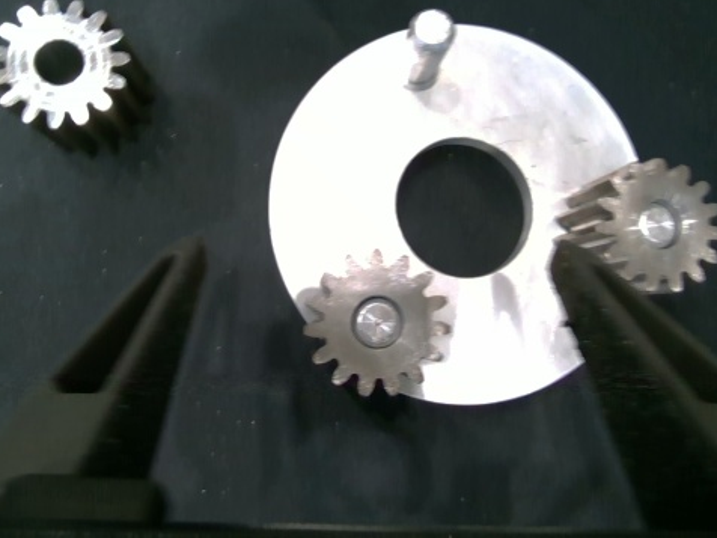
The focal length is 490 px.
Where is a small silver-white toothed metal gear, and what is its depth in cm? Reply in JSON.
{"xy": [375, 326], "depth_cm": 15.2}
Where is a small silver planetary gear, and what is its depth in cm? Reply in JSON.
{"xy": [74, 80], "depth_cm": 15.8}
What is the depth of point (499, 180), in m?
0.179
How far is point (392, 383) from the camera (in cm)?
14.9
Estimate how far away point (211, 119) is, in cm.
17.4
